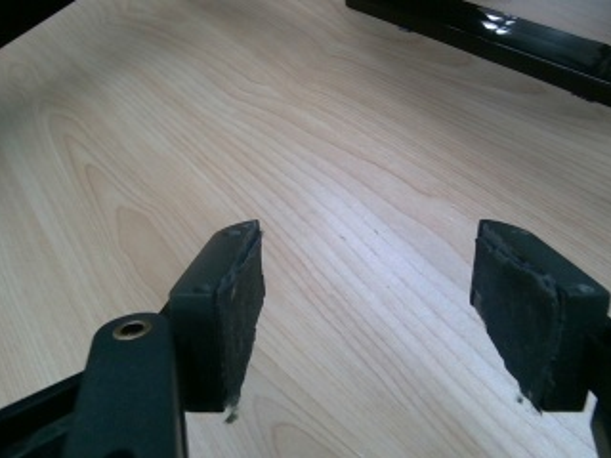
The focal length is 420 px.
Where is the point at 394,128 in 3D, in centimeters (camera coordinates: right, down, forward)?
(5.3, -6.0, 24.4)

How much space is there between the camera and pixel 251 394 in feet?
0.61

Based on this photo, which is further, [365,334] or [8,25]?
[8,25]

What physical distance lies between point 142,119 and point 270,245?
0.546 feet

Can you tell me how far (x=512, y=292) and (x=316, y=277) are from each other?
13.4 cm

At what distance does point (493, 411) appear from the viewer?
0.15m

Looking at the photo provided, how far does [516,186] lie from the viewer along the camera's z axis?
0.20 metres

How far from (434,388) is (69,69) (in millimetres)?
408

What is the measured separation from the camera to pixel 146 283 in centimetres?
23.8

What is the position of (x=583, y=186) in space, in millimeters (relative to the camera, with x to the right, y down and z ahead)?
(134, -21, 190)

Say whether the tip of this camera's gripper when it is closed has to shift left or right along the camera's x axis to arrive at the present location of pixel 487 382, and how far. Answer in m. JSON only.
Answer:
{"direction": "right", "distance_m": 0.056}

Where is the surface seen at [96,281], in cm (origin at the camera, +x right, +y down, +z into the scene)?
(-12.1, 3.0, 25.0)

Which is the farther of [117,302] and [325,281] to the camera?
[117,302]

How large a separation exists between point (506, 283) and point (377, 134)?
17.7cm

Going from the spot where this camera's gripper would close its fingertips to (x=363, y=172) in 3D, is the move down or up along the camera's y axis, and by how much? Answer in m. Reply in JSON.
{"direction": "up", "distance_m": 0.038}

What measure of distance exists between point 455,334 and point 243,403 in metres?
0.10

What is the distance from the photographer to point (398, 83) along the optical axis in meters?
0.26

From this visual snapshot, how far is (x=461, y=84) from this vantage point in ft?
0.81

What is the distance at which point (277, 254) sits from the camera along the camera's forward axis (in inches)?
8.72

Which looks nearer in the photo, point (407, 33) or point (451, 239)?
point (451, 239)

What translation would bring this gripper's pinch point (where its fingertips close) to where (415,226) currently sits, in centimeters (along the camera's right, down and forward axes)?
(3.9, -0.8, 9.5)

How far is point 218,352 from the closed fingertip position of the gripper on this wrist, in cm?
5.3

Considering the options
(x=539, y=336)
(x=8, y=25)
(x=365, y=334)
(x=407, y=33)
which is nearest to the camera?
(x=539, y=336)

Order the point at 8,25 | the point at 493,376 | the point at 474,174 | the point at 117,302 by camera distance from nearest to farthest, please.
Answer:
1. the point at 493,376
2. the point at 474,174
3. the point at 117,302
4. the point at 8,25

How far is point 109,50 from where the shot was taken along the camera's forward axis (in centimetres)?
39.0

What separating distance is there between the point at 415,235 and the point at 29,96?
1.217ft

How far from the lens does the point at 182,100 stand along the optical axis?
1.044ft
